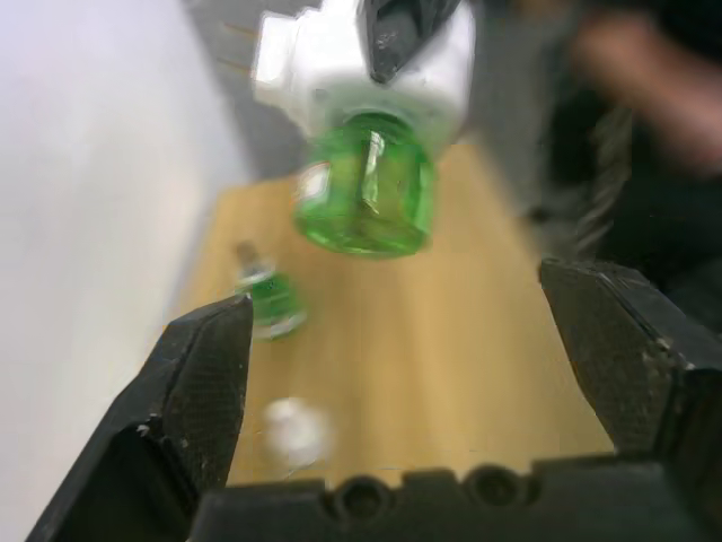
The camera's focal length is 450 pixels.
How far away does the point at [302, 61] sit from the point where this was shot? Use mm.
147 mm.
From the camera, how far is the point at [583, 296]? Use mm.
84 mm.
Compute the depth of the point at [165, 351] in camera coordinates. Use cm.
7.4 cm.
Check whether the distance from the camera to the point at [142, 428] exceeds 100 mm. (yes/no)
No.
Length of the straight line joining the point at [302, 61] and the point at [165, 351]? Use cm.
11.1 cm.
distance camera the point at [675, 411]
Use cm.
6.4 cm.
